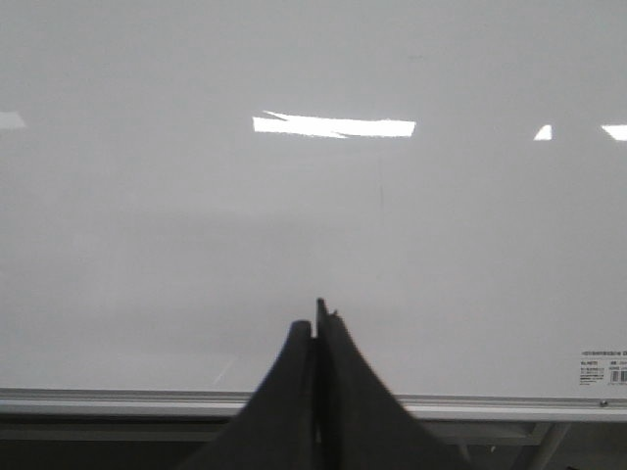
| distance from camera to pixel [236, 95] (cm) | 33 |
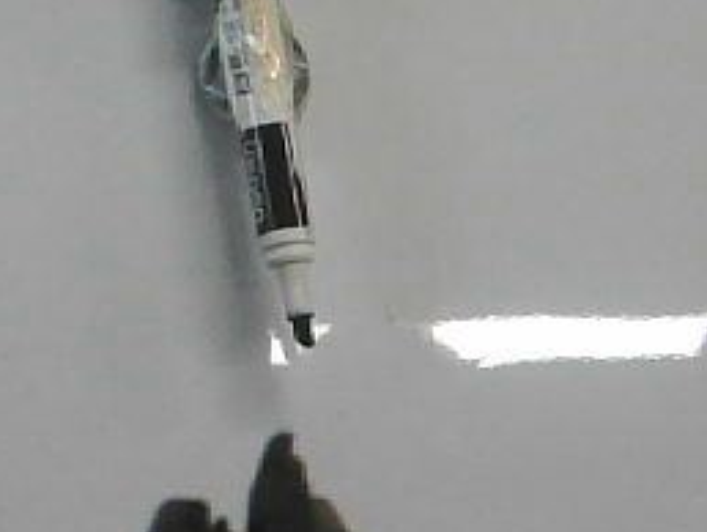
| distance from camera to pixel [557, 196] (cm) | 39 |
